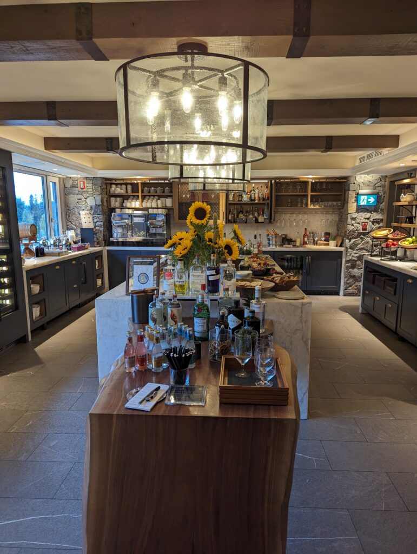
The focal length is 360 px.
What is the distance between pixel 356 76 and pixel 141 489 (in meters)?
3.42

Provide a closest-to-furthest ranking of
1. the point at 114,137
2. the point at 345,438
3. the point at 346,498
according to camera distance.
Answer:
1. the point at 346,498
2. the point at 345,438
3. the point at 114,137

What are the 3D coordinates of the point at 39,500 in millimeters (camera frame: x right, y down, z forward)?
(-972, 1286, 2090)

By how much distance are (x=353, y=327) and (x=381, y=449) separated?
2952 mm

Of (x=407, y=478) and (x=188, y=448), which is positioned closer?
(x=188, y=448)

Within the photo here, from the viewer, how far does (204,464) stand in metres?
1.46

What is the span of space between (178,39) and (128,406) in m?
1.92

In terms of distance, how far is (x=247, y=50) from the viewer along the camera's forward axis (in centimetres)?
208

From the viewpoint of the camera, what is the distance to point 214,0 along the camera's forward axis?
6.41ft

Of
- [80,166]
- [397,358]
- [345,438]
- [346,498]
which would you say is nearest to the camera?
[346,498]

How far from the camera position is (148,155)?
1.69 m

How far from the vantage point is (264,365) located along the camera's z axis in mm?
1673

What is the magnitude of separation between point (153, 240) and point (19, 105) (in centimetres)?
439

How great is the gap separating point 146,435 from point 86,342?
352 cm

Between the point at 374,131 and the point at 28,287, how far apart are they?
5291 mm

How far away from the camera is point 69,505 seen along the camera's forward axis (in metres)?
2.05

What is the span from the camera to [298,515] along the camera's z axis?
2.00 m

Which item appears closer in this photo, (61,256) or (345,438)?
(345,438)

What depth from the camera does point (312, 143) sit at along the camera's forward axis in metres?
5.47

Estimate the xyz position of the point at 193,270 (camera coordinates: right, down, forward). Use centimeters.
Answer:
(-12, -5, 289)

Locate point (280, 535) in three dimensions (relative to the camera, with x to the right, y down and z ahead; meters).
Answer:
(0.29, 1.04, 1.45)

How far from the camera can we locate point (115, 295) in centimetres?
308

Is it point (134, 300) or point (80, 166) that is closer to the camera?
point (134, 300)
